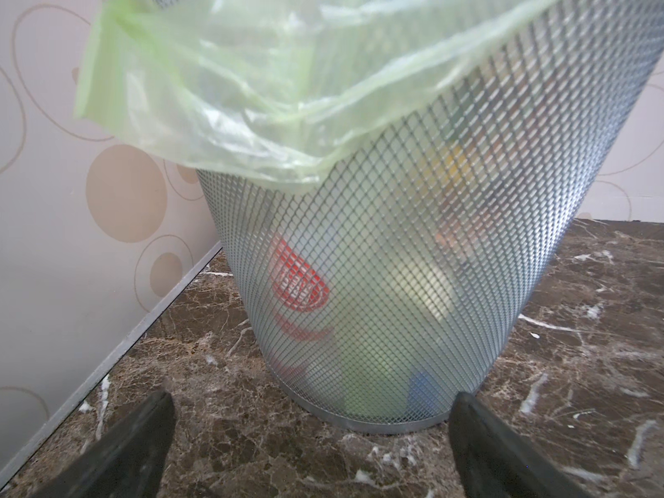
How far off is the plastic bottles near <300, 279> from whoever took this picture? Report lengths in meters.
0.120 meters
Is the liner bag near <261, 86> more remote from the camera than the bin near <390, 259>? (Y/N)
N
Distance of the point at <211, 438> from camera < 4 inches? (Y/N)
N
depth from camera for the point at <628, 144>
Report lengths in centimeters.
39.8 centimeters
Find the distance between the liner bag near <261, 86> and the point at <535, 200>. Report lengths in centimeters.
10.1 centimeters
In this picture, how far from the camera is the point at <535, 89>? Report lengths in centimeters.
8.0 centimeters
